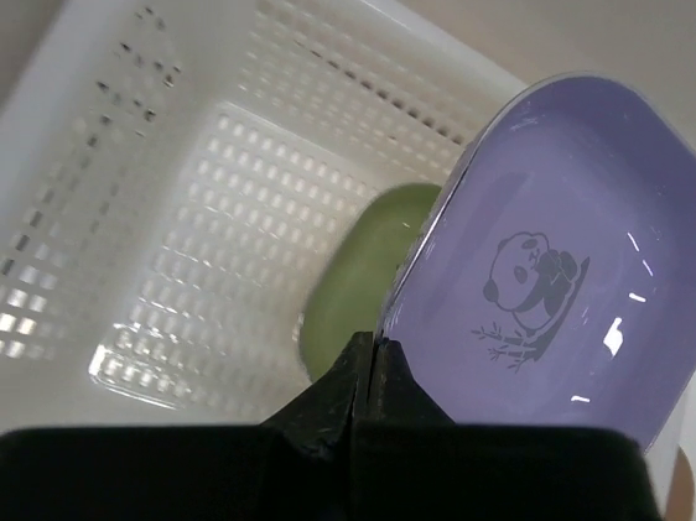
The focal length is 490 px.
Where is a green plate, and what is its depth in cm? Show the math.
Location: (348, 296)
Edge pixels: (310, 376), (405, 186)
Span in pixels = sqrt((405 - 310)^2 + (376 - 186)^2) = 212 px
Physical span: about 12.2 cm
Distance from the camera = focal length * physical span / span in pixels = 490 * 12.2 / 212 = 28.2 cm
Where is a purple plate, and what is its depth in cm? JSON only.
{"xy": [560, 296], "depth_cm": 20.6}
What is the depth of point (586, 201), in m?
0.203
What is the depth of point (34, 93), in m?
0.181
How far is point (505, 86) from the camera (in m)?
0.259
